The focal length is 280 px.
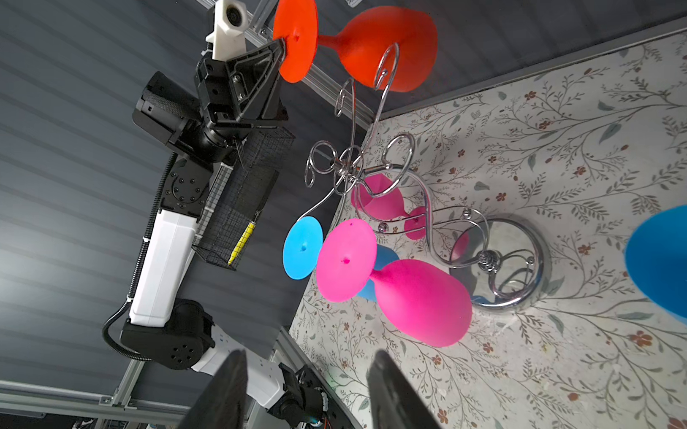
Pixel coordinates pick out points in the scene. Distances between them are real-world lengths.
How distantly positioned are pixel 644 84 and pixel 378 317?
1.795 ft

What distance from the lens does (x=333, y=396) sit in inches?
25.61

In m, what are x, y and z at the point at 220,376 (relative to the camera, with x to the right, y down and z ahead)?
(-0.035, 0.042, 0.077)

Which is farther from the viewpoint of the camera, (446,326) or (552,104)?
(552,104)

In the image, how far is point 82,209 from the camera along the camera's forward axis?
0.62 m

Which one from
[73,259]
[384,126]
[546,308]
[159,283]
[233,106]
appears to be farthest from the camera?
[384,126]

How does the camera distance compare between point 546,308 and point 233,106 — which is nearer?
point 233,106

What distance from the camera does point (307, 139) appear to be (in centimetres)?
92.2

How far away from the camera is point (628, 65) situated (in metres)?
0.46

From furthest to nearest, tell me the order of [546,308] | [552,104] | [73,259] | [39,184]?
[73,259], [39,184], [552,104], [546,308]

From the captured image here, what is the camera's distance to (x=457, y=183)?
0.62 metres

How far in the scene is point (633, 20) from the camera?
1.581 ft

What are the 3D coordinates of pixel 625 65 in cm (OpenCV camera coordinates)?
(41.1, -20.6, 46.4)

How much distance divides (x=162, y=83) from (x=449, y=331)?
42.6 centimetres

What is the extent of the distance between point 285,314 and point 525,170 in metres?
0.76

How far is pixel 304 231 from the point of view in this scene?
0.37 meters

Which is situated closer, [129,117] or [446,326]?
[446,326]

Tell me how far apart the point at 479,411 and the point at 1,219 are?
986 millimetres

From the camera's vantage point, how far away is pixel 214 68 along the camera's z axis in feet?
0.95

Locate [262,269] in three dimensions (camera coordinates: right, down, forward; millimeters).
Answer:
(-261, 161, 883)

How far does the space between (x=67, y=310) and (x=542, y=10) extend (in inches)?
44.98

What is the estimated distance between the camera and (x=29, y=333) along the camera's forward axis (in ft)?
1.92

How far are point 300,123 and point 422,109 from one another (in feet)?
1.22
